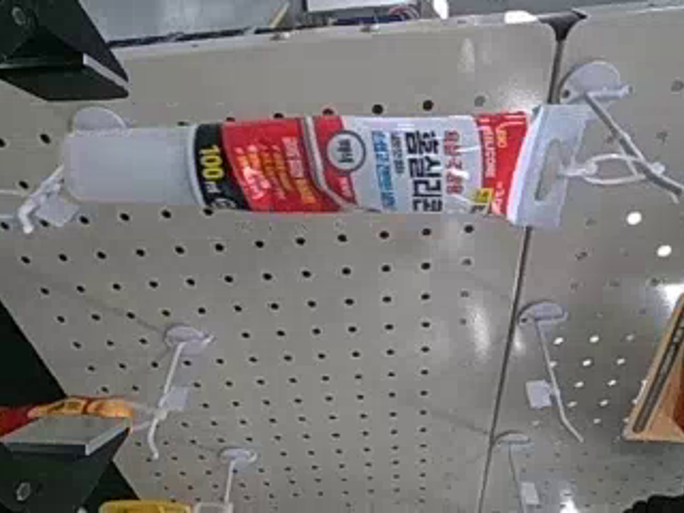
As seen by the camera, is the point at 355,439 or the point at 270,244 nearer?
the point at 270,244

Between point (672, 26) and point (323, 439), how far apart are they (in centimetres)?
42.2

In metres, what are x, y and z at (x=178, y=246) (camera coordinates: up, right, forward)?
(0.007, -0.115, 0.329)

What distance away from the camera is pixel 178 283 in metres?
0.35

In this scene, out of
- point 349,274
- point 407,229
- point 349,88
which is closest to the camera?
point 349,88

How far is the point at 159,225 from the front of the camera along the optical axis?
0.32 meters

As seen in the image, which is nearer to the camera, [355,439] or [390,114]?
[390,114]

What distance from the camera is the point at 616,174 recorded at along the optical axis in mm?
288

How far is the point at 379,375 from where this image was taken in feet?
1.33

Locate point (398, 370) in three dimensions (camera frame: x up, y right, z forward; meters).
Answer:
(-0.099, 0.049, 0.400)

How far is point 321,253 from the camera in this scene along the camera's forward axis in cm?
32.9

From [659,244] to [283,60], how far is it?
0.921 feet

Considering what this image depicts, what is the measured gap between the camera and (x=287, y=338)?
1.246ft

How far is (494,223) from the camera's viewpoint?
31.3cm

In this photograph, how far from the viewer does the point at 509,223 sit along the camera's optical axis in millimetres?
313

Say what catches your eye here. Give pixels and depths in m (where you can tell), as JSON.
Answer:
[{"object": "glue tube", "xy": [375, 165]}, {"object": "white hook", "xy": [599, 90], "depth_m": 0.256}]

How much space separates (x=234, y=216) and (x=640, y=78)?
10.08 inches

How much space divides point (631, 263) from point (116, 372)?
1.397 feet
